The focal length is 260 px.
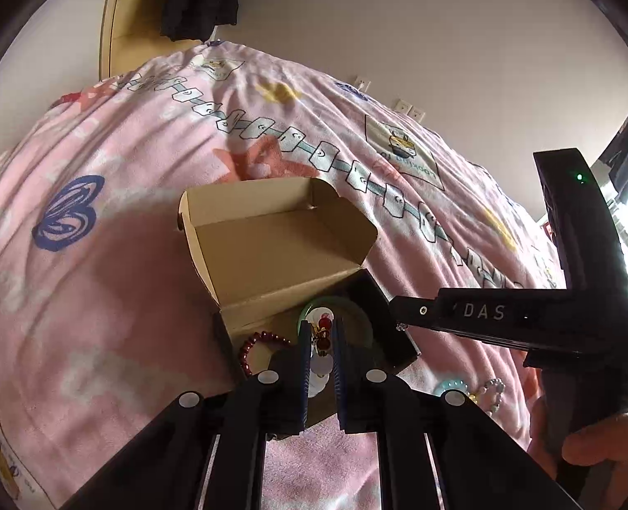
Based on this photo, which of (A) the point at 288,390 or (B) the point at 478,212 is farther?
(B) the point at 478,212

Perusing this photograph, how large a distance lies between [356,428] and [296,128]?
431 mm

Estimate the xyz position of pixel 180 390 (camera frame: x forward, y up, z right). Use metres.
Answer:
(0.158, -0.104, -0.105)

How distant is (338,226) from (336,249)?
0.032 meters

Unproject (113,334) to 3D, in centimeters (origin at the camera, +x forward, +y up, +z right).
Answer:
(15.7, -6.4, -16.9)

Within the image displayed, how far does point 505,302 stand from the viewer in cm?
6.9

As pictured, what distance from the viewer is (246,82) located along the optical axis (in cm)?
47.9

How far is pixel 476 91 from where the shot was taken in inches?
41.70

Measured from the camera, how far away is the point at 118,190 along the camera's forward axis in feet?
0.752

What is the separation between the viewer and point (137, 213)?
224mm

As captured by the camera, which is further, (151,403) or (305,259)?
(305,259)

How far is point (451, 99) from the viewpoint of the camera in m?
1.166

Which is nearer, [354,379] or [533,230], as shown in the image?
[354,379]

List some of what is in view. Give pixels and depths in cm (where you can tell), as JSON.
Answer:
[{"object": "green bangle", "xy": [362, 314]}, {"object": "open cardboard box", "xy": [279, 248], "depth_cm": 23.8}, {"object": "white bead bracelet", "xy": [320, 368]}, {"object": "dark red bead bracelet", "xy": [252, 341]}]

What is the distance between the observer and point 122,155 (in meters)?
0.256

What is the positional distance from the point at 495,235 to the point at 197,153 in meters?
0.529

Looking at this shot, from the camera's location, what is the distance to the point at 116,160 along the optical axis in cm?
25.0

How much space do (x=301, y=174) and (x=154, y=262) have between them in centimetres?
21.2
